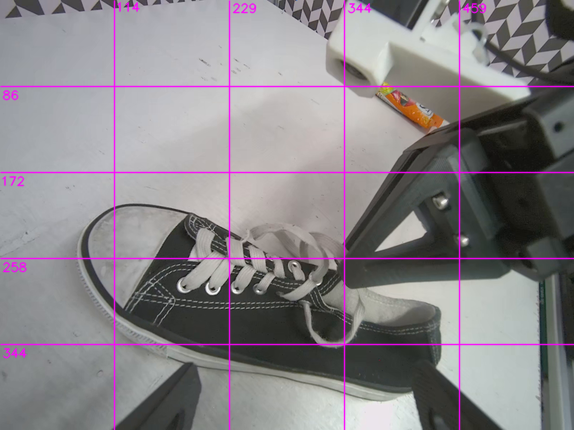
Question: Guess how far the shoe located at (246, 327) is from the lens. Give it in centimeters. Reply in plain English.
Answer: The shoe located at (246, 327) is at a depth of 16.2 centimeters.

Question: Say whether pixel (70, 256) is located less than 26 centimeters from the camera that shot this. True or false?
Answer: True.

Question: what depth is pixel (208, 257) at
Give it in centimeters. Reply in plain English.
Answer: Pixel (208, 257) lies at roughly 16.6 centimeters from the camera.

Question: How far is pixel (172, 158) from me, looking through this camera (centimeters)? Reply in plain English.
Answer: Relative to the camera, pixel (172, 158) sits at a depth of 25.3 centimeters.

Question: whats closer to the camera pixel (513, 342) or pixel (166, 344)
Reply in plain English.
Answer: Measured from the camera, the closer of pixel (513, 342) and pixel (166, 344) is pixel (166, 344).

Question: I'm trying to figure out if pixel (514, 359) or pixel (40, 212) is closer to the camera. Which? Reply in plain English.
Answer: Comparing pixel (514, 359) with pixel (40, 212), the nearer to the camera is pixel (40, 212).

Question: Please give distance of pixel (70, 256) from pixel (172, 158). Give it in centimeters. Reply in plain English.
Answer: In the real scene, pixel (70, 256) and pixel (172, 158) are separated by 11.9 centimeters, point to point.

